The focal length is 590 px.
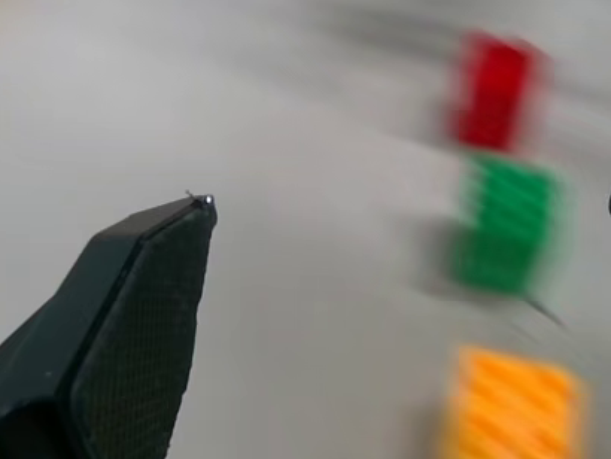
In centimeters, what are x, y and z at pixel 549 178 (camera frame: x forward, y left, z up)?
(18.5, -8.0, 1.7)

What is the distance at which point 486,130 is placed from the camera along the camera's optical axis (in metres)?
0.23

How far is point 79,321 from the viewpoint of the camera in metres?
0.07

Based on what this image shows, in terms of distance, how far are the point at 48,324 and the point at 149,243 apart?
16 millimetres

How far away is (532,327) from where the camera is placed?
0.639 ft

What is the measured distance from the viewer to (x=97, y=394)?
0.212 ft

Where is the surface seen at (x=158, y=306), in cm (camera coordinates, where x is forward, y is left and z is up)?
(7.9, 1.9, -1.0)

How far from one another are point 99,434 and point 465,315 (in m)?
0.16

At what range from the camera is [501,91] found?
0.22 m

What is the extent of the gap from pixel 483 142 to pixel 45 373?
0.677ft

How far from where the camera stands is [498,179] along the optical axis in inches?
7.43

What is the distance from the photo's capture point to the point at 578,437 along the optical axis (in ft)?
0.52

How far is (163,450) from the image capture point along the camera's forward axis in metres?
0.08

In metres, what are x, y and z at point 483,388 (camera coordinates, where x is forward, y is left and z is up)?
(0.153, -0.047, -0.041)

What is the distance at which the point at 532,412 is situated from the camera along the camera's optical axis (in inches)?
5.82

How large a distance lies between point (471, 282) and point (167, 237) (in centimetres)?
14.2

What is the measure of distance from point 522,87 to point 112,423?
0.20 metres
